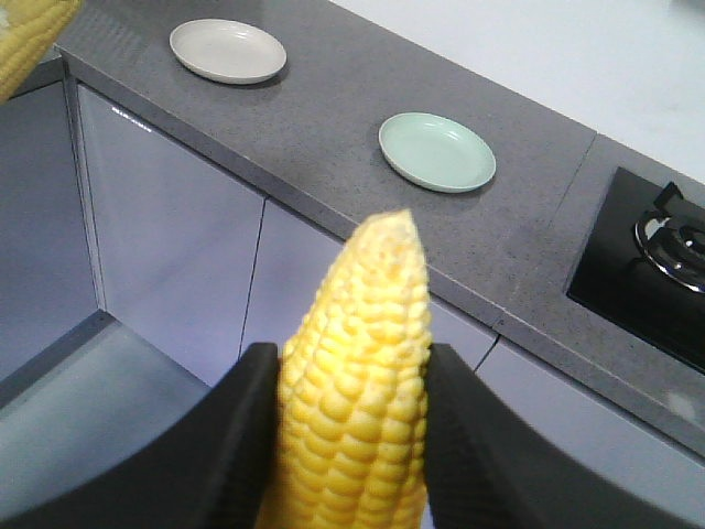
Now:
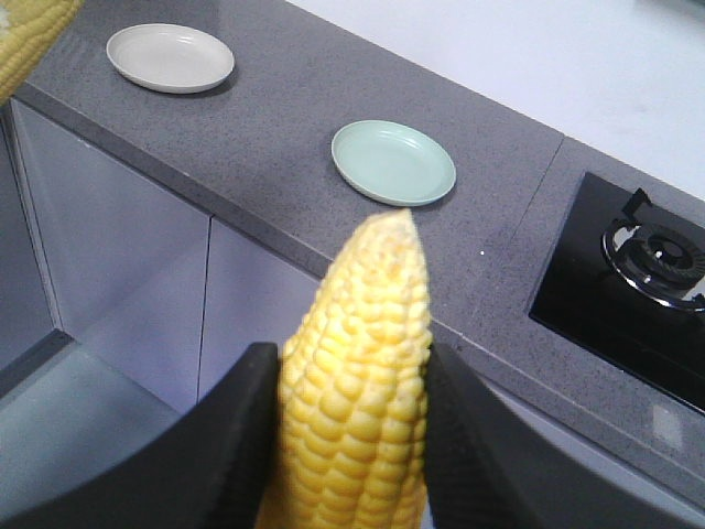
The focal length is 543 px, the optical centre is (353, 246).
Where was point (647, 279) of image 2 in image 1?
[677, 266]
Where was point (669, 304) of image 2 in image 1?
[698, 289]
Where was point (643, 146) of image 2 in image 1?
[673, 143]
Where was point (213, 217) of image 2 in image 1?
[267, 198]
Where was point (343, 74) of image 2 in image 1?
[385, 70]
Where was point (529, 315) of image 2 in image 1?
[566, 294]
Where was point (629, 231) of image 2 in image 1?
[660, 223]
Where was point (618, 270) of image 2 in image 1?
[650, 257]
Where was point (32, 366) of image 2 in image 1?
[75, 345]
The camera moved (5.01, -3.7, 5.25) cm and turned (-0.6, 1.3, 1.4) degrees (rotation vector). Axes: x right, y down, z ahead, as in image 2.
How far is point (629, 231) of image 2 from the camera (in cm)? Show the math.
Same point in image 1: (660, 223)
Lens distortion: small
With the camera's turn undone = (660, 223) rotated by (0.6, -1.3, -1.4) degrees = (643, 210)
Parallax in y = 210 - 231 = -21 px
Pixels from centre = 210 - 246 = -36 px
Depth = (focal length · move down - pixels from centre · move ahead) / parallax = (543 · (-3.7) - (-36) · 5.25) / (-21) = (-2009.1 - (-189)) / (-21) = -1820.1 / (-21) = 86.7 cm
